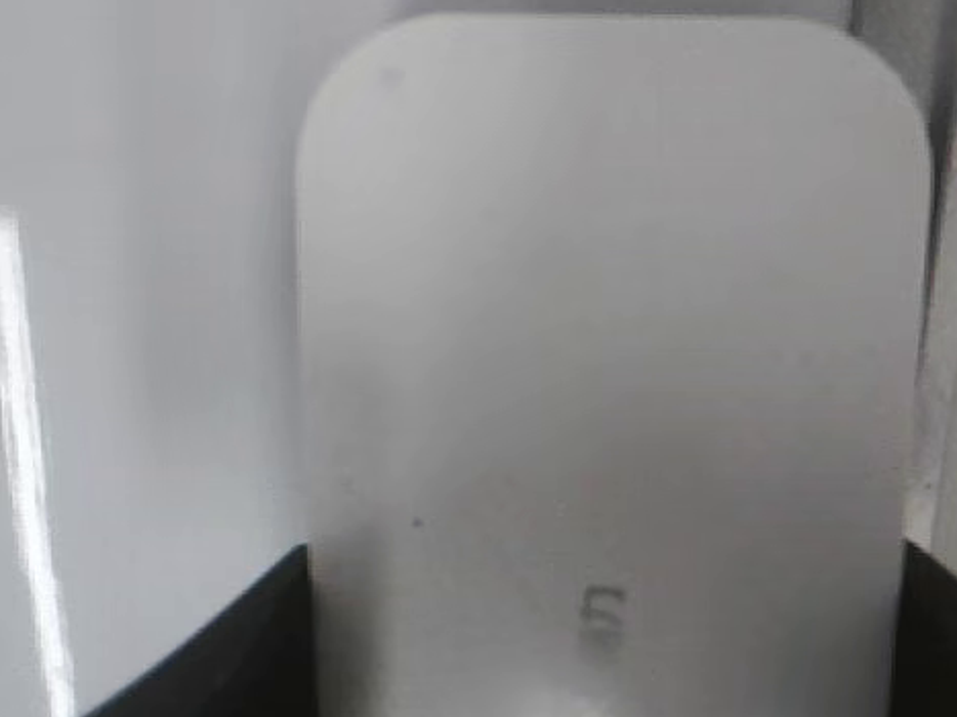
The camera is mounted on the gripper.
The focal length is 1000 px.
Looking at the wrist feed, should the fingers be moved up or down to point at the white block?
=> up
